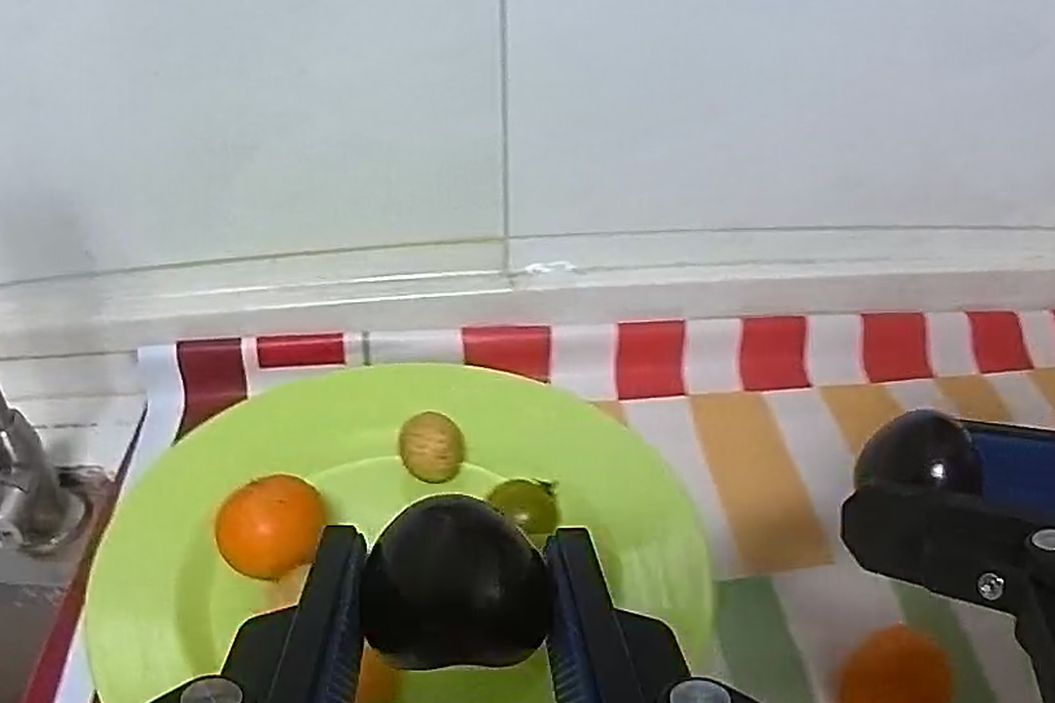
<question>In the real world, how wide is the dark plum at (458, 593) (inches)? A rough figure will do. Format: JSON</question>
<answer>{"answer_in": 1}</answer>
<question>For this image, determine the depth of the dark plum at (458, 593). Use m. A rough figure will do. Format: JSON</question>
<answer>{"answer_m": 0.11}</answer>
